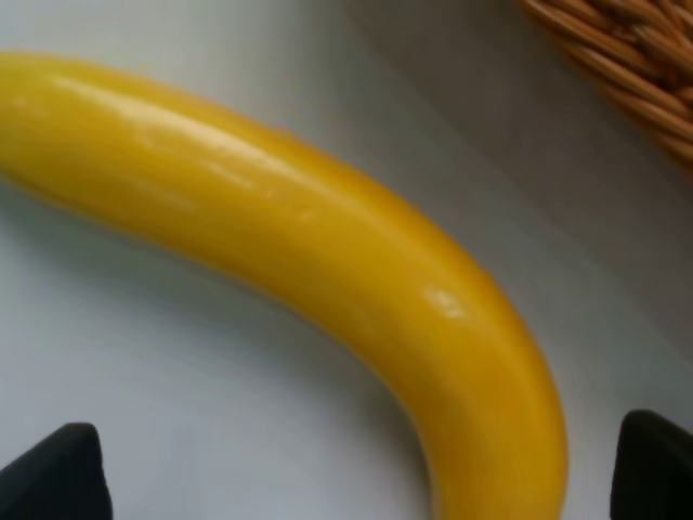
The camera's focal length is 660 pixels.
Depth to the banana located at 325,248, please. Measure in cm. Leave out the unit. 16.1
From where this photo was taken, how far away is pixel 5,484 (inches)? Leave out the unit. 3.6
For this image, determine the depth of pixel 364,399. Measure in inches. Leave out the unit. 8.1
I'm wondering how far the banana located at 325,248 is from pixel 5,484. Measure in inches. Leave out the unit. 3.4
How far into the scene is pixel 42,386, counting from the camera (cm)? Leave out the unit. 19.6
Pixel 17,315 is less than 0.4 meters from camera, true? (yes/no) Yes.
